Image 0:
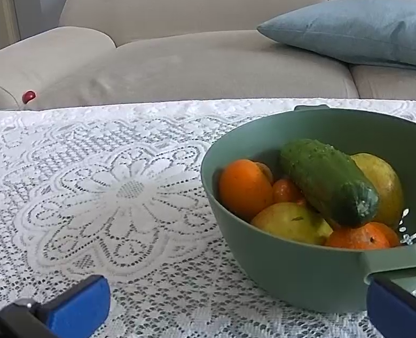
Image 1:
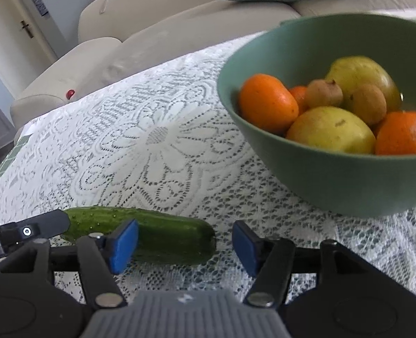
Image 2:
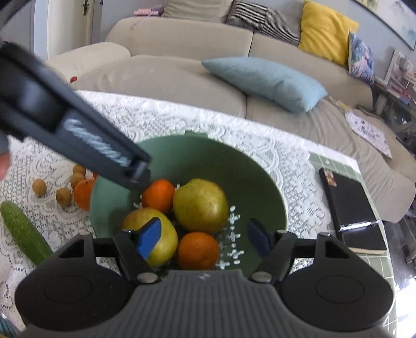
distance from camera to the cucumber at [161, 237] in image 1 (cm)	14.0
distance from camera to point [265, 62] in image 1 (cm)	20.9
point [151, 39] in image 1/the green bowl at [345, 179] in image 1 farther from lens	point [151, 39] in image 1
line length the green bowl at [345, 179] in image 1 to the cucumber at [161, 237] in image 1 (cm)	9.9
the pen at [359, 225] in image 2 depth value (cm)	27.0
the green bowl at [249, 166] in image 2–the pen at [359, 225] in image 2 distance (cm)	25.6
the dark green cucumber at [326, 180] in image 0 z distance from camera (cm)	22.9
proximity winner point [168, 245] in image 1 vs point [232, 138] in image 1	point [168, 245] in image 1
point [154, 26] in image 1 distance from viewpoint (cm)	89.9
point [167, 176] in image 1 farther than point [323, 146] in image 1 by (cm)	11.9
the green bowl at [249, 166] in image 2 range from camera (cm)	24.1
